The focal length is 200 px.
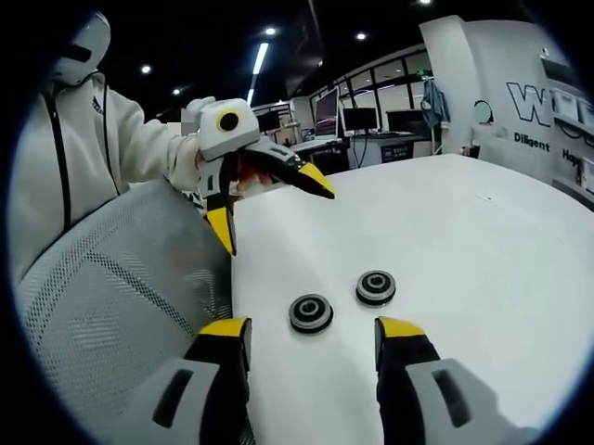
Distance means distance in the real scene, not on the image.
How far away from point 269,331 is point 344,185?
0.463 m

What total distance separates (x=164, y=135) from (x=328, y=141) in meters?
0.653

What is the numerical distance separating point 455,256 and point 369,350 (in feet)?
0.592

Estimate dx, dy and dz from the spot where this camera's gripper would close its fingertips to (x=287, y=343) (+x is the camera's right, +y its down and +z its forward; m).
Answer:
(-0.022, 0.051, 0.041)

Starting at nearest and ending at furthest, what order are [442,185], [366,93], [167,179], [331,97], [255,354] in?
[255,354] → [167,179] → [442,185] → [331,97] → [366,93]

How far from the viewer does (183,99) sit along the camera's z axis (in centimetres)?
312.6

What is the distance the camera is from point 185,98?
3.126 meters

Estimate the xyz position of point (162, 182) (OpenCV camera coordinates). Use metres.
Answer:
(-0.244, -0.077, 0.264)

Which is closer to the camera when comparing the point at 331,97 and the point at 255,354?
the point at 255,354

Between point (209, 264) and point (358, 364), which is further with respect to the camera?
point (209, 264)

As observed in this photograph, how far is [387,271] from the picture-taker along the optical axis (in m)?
0.228

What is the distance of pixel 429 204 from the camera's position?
0.362m

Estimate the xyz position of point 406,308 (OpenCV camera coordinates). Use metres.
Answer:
(0.103, 0.084, 0.172)

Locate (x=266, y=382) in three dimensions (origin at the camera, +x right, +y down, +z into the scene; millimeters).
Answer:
(-34, 136, 130)

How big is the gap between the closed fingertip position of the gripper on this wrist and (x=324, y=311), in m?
0.054

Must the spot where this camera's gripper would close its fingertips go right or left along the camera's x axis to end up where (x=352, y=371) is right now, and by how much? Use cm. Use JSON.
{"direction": "right", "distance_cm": 3.5}

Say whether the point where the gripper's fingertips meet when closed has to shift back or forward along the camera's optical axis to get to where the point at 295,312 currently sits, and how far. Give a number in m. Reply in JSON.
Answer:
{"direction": "forward", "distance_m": 0.053}

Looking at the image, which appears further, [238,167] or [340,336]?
[238,167]

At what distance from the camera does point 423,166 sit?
64.4 centimetres

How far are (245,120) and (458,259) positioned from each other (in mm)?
324

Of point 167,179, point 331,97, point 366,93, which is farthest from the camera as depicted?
point 366,93

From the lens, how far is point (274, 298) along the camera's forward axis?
225 millimetres

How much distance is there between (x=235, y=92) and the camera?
12.357 ft

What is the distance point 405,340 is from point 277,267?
227 millimetres

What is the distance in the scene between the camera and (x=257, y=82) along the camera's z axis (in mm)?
3561

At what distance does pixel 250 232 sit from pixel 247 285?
16.6 centimetres

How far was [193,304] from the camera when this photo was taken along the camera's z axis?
0.199 metres
